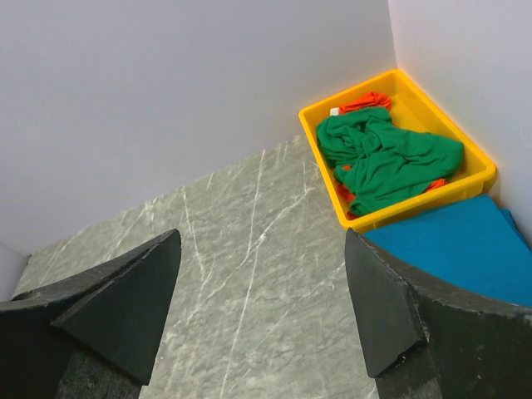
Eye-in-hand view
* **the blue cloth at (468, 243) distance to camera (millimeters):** 472
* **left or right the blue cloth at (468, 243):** right
